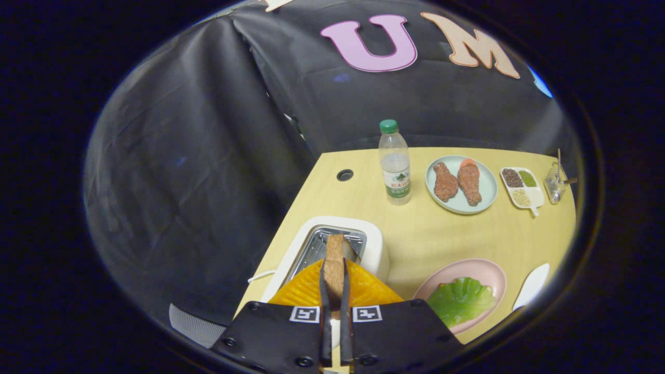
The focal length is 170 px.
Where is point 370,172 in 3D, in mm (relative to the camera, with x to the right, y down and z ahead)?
(108, -76, 528)

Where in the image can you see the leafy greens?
(459, 301)

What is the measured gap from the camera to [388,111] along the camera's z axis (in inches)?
21.90

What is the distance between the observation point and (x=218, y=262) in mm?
485

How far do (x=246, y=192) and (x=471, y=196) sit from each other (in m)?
0.703

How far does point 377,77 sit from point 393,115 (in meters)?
0.182

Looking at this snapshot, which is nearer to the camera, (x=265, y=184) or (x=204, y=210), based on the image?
(x=204, y=210)

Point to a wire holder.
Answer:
(555,183)

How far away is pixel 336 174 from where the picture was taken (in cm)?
57.9

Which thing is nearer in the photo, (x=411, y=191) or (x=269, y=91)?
(x=411, y=191)

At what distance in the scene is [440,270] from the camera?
0.232 m

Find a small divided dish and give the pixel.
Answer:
(521,188)

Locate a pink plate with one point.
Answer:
[486,270]

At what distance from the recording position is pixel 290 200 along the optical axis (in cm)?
74.2

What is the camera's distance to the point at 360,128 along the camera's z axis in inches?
25.58

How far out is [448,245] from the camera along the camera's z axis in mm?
282

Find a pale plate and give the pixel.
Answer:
(486,179)

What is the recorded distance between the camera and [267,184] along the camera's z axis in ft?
2.112

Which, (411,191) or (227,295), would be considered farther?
(227,295)

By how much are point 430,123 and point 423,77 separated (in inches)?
8.56

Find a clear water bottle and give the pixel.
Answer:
[395, 166]

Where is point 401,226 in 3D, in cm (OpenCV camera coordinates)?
(14.6, 8.5, 35.9)

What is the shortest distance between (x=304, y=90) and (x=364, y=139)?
1.147 ft
